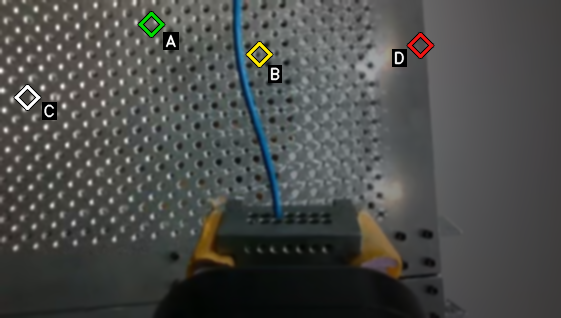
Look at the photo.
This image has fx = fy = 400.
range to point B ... 42 cm.
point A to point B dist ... 12 cm.
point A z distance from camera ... 42 cm.
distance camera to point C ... 41 cm.
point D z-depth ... 43 cm.
